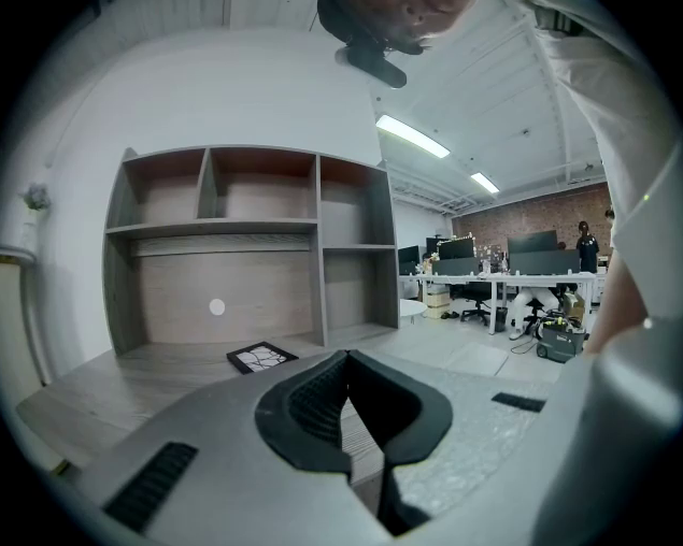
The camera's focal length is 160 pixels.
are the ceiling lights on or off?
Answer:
on
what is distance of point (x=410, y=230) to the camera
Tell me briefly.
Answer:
It's 430cm away.
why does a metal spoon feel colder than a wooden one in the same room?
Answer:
Metal conducts heat away from your hand faster than wood does.
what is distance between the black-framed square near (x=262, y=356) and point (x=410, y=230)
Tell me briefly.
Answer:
Roughly 471cm in a straight line.
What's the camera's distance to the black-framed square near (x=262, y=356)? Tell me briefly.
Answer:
Maybe 34cm.
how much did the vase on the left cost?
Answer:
can't tell from a photo
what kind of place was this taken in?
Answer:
an office-type room
